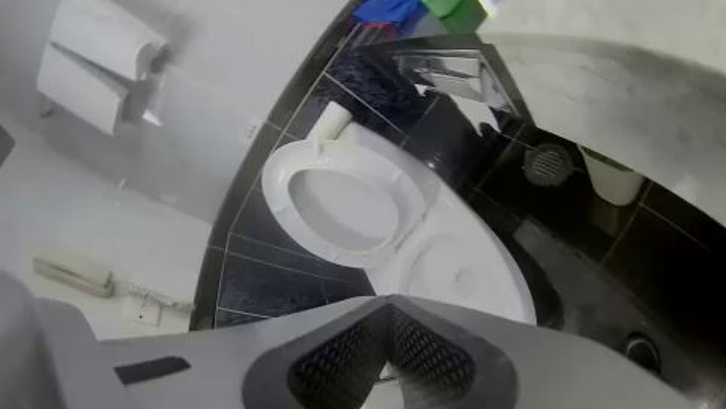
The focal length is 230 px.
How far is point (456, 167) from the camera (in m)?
1.086
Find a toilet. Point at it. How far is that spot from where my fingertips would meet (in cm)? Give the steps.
Where the fingertips would meet: at (376, 282), depth ≈ 10.7 cm
Toilet: at (350, 197), depth ≈ 64.2 cm
Ahead = object depth - fingertip depth = 64.2 - 10.7 = 53.5 cm
Right of the fingertips ≈ -10.8 cm
Down from the fingertips ≈ 1.0 cm
Total distance = √(ahead² + right² + down²) = √(53.5² + (-10.8)² + 1.0²) = 54.6 cm
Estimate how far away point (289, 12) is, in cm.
54.1
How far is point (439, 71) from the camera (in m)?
0.416
